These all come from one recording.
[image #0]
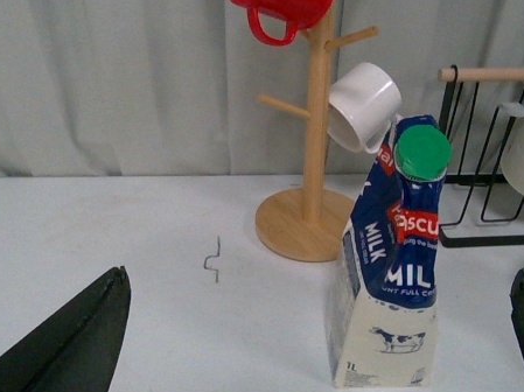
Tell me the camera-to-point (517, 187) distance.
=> 0.470m
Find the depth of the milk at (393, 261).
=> 0.272m
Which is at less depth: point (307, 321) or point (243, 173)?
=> point (307, 321)
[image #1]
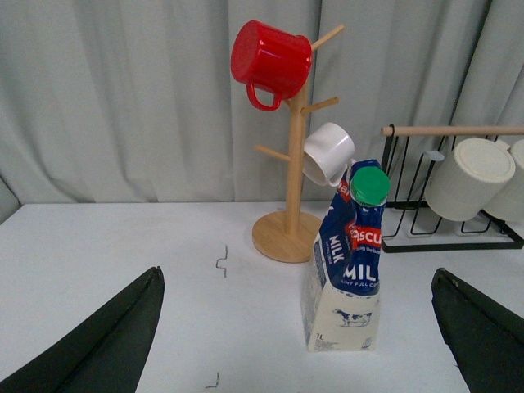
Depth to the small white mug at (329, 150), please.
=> 0.444m
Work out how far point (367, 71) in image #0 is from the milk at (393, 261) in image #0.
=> 0.245m
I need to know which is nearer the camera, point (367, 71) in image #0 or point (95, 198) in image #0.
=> point (367, 71) in image #0
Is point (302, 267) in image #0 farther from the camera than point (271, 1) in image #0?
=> yes
